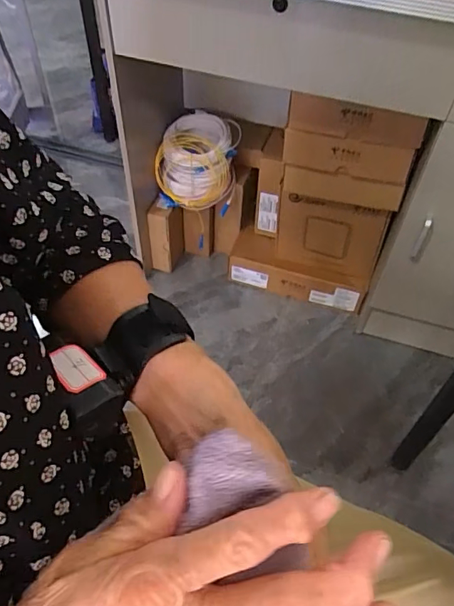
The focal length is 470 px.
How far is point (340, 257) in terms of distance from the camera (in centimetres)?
117.7

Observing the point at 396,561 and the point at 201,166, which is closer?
the point at 396,561

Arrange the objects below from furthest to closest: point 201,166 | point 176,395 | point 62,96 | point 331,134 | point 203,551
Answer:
point 62,96
point 201,166
point 331,134
point 176,395
point 203,551

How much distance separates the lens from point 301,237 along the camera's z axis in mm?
1184

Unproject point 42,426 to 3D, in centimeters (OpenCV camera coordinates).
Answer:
(-8.8, 5.9, 22.5)

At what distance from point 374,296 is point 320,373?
0.722 ft

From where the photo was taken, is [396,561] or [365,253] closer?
[396,561]

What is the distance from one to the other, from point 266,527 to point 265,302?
107.9cm

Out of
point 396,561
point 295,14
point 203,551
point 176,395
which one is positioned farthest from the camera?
point 295,14

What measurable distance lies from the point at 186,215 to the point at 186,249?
123 mm

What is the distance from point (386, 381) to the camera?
1.116 metres

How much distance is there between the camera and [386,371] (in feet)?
3.723

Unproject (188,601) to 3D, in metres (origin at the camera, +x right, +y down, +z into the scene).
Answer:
(-0.015, 0.119, 0.184)

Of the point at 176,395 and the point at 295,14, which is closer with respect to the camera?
the point at 176,395

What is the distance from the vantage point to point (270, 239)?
1.279m

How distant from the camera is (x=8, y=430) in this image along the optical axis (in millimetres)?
206

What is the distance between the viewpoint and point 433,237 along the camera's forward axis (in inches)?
35.66

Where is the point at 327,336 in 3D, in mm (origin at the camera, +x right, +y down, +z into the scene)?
(257, 87, 1181)

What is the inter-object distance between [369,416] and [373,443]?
0.063 m

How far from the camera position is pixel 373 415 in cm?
104.4

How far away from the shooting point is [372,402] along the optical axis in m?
1.069

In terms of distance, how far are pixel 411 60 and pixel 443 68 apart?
0.049 metres

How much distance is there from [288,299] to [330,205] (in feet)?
0.922
